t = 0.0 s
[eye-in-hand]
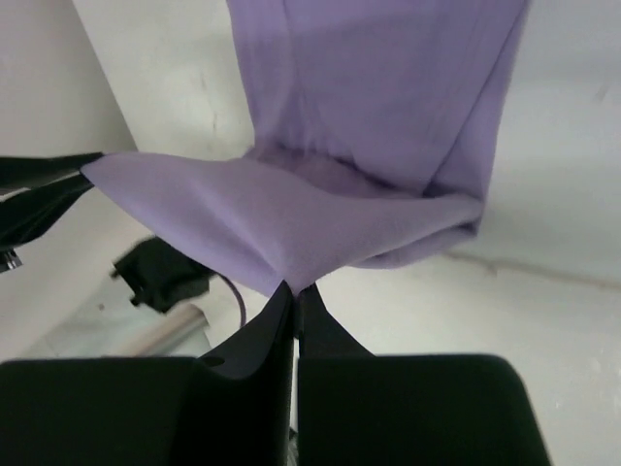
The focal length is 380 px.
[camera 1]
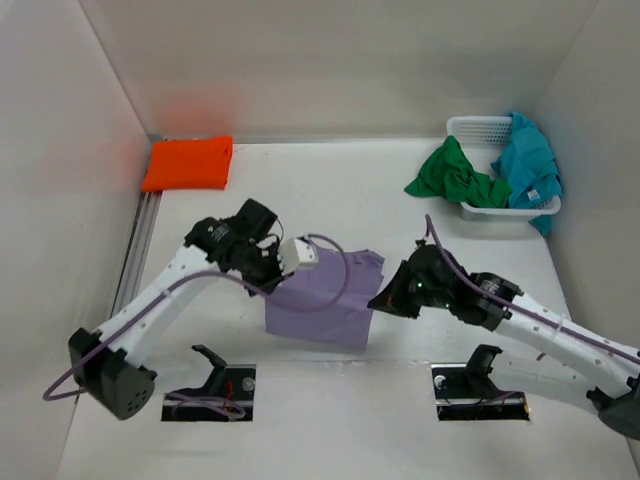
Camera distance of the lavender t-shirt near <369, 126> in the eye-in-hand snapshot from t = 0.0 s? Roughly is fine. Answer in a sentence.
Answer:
The depth is 0.29 metres.
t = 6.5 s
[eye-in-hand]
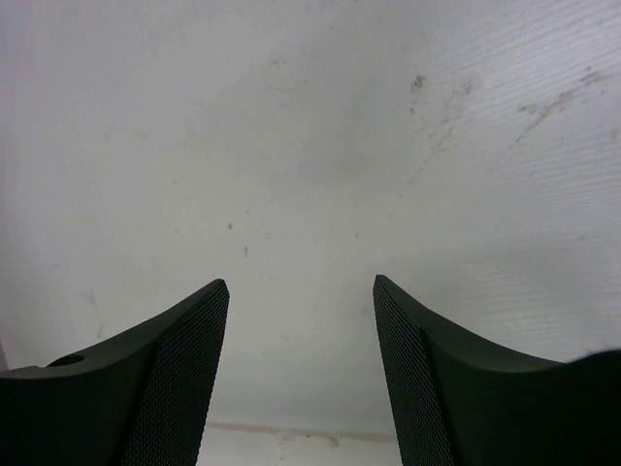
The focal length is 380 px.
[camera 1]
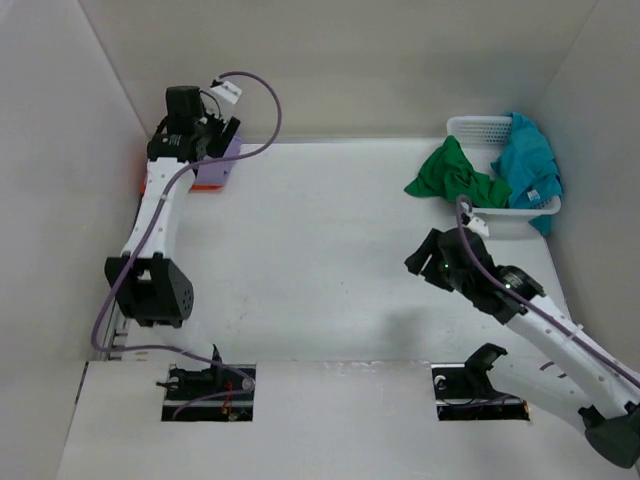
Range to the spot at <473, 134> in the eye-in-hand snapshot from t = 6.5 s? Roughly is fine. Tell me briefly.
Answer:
0.24 metres, roughly.
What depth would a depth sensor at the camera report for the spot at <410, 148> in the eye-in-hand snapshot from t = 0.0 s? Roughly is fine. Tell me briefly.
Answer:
Roughly 0.27 metres from the viewpoint.
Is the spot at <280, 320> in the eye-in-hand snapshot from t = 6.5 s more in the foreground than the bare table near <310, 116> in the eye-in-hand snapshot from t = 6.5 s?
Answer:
nope
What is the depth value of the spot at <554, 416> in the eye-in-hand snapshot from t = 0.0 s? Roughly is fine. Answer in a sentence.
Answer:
The depth is 0.29 metres.
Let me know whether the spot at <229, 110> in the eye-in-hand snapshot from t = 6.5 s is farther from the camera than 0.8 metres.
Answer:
nope
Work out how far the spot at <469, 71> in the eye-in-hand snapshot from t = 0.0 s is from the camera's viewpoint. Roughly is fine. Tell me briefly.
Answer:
Maybe 0.22 metres.
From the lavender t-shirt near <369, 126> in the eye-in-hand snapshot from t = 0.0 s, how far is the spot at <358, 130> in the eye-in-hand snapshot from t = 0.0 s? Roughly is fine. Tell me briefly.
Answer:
Roughly 0.01 metres in a straight line.
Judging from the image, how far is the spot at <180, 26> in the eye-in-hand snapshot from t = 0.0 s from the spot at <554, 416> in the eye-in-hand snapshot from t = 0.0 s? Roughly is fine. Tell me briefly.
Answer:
Estimated: 0.49 metres.
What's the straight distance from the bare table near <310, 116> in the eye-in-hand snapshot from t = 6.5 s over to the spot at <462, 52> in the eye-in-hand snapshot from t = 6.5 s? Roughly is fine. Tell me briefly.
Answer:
roughly 0.11 metres
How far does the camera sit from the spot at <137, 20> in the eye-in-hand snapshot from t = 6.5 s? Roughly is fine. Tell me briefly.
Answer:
Maybe 0.36 metres.
